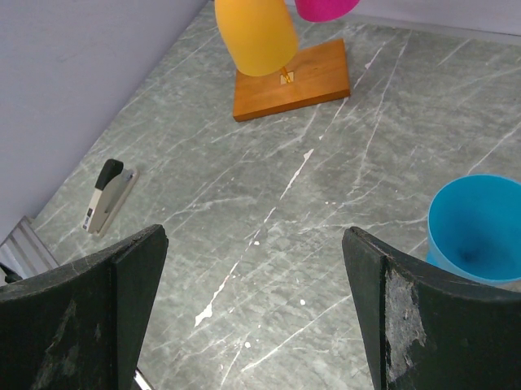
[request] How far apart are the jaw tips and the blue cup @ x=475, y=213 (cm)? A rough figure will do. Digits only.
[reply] 25
